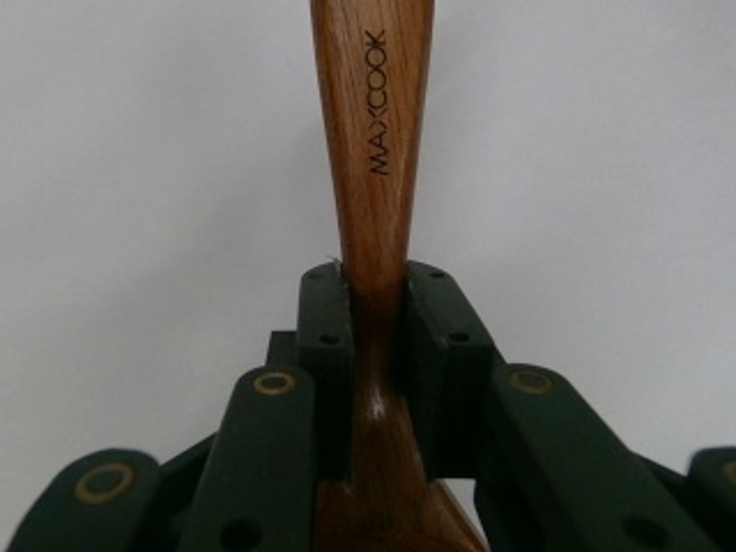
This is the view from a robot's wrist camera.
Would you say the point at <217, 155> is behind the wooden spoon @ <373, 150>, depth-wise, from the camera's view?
Yes
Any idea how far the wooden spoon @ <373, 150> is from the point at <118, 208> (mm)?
Roughly 93 mm in a straight line.
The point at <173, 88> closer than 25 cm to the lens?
Yes
